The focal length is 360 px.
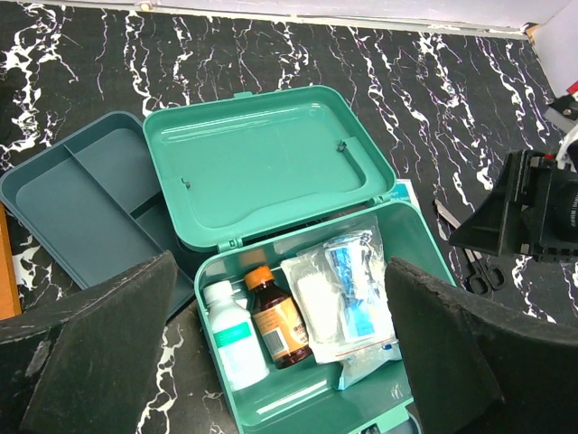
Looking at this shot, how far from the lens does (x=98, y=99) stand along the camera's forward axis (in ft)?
1.391

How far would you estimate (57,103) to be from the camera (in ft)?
1.344

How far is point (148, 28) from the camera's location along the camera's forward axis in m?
0.478

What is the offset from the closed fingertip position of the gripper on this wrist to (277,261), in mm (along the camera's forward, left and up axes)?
(224, 3, -26)

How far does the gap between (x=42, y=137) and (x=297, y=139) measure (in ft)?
0.934

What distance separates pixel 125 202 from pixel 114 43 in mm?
228

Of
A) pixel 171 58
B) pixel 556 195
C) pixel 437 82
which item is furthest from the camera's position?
pixel 437 82

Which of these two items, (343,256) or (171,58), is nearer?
(343,256)

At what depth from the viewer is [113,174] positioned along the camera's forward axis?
15.30 inches

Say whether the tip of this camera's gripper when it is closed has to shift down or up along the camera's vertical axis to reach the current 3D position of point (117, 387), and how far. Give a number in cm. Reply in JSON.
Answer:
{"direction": "down", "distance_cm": 2.9}

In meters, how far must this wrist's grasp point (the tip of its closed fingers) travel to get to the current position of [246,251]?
0.140

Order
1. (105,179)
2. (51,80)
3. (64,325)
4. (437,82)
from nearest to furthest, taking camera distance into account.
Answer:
1. (64,325)
2. (105,179)
3. (51,80)
4. (437,82)

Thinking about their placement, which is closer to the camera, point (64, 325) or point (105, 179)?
point (64, 325)

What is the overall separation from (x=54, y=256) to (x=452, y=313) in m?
0.352

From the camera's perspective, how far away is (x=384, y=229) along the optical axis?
1.224 ft

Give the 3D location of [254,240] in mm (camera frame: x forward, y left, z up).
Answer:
(300, 24, -17)

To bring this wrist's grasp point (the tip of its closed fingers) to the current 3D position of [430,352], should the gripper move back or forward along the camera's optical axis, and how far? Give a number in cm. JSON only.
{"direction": "back", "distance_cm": 4.7}

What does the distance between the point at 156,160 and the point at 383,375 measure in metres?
0.305

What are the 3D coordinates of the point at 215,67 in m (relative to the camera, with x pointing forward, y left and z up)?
(0.483, 0.092, 0.208)

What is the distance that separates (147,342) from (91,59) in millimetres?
447

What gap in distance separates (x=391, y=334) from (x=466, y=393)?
257 millimetres

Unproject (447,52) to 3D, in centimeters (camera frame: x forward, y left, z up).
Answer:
(61.5, -29.0, 29.2)

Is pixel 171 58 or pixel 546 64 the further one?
pixel 546 64

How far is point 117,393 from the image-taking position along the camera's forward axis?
99 mm

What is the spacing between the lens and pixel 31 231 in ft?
1.086

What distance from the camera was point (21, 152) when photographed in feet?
1.249

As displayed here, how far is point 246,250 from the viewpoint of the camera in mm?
283
